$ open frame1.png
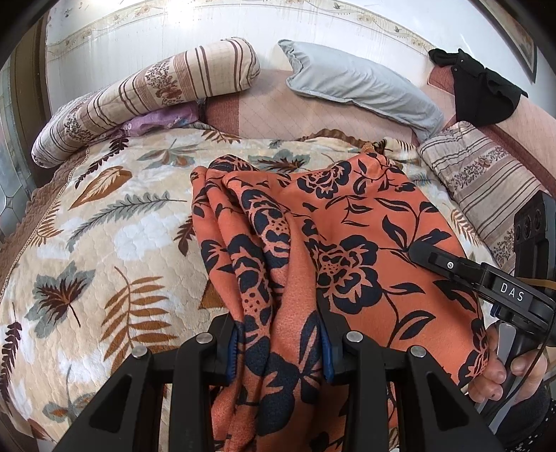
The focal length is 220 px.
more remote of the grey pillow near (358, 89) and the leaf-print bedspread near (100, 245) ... the grey pillow
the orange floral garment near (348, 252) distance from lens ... 154 millimeters
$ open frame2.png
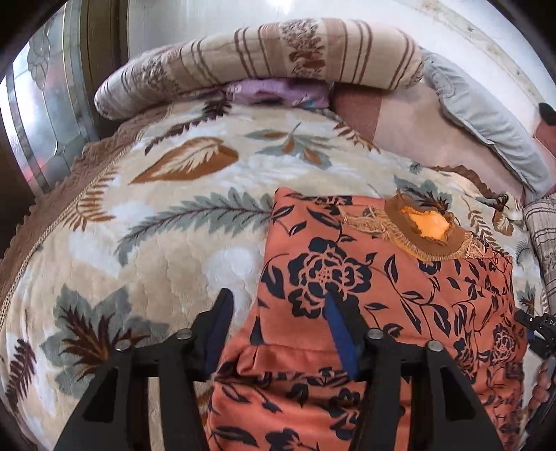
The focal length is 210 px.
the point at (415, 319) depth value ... 150 millimeters
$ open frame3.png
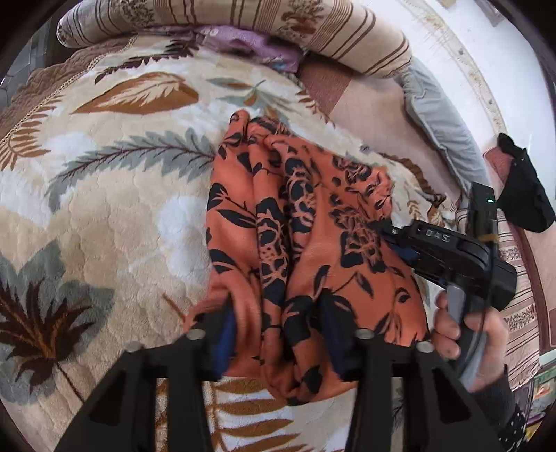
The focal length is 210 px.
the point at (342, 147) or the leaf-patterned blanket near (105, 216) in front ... the leaf-patterned blanket near (105, 216)
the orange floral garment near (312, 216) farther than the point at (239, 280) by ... 22 millimeters
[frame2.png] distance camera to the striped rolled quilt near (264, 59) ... 267 millimeters
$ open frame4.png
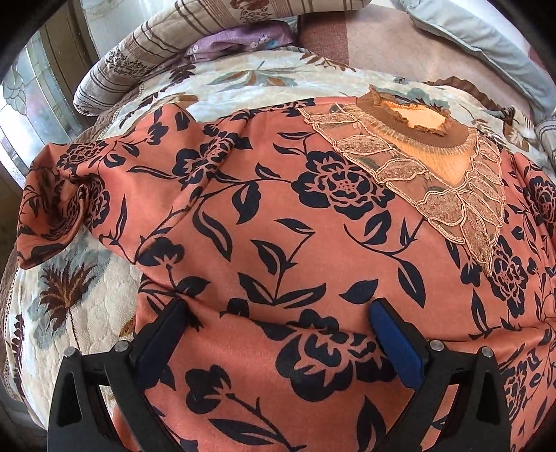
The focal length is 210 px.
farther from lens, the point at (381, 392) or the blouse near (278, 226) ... the blouse near (278, 226)
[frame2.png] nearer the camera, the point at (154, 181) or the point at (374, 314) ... the point at (374, 314)
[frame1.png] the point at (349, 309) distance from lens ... 123 millimeters
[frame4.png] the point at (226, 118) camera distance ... 200 millimeters
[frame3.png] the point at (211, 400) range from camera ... 103 millimeters
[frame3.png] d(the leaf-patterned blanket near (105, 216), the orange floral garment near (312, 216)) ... 151 millimeters
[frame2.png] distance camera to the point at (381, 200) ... 268 millimeters
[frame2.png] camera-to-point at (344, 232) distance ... 212 millimeters
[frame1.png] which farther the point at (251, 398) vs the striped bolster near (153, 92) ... the striped bolster near (153, 92)
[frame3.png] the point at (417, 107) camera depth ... 339 millimeters
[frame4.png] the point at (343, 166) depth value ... 154 millimeters
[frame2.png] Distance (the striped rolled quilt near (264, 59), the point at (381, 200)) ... 303 millimeters
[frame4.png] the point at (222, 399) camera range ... 75 millimeters
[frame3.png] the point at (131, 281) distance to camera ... 114 millimeters
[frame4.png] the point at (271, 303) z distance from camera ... 106 millimeters
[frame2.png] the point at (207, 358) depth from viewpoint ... 69 millimeters
